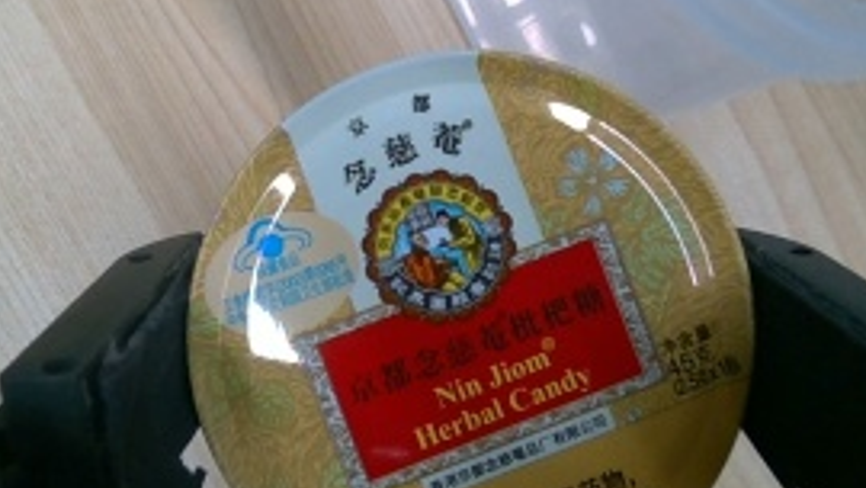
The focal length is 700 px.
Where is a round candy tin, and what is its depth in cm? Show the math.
Position in the image: (473, 329)
Edge pixels: (190, 327), (748, 327)
Apparent size = 748 − 190 = 558 px
True size ≈ 6.0 cm
Distance from the camera = focal length × true size ÷ apparent size = 700 × 6.0 ÷ 558 = 7.5 cm
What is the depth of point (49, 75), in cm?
17.0
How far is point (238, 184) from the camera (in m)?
0.074
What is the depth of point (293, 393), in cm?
7.2
